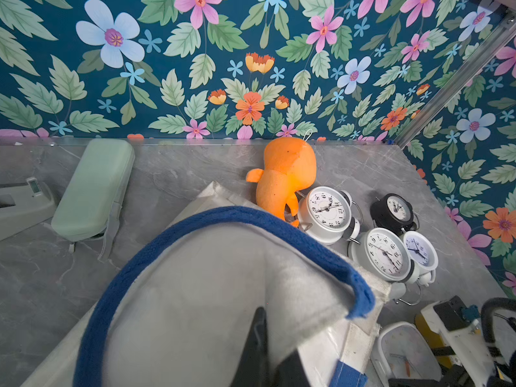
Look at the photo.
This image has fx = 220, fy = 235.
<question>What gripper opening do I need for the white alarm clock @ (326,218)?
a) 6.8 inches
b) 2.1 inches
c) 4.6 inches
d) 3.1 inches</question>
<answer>c</answer>
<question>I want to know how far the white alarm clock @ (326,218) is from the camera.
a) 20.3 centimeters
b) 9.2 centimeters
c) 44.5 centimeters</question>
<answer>c</answer>
